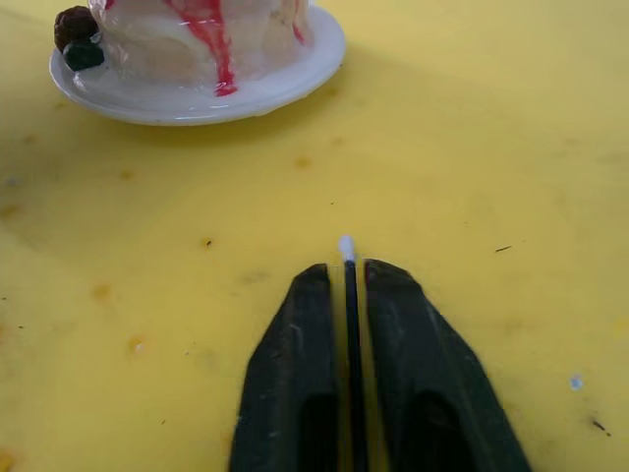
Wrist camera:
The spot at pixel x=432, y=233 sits 11.7 centimeters from the camera.
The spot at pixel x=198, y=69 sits 13.2 centimeters from the camera.
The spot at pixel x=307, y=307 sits 7.9 centimeters from the camera.
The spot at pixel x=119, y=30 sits 13.0 centimeters from the camera.
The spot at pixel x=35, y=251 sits 10.9 centimeters from the camera.
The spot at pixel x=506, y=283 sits 10.6 centimeters from the camera.
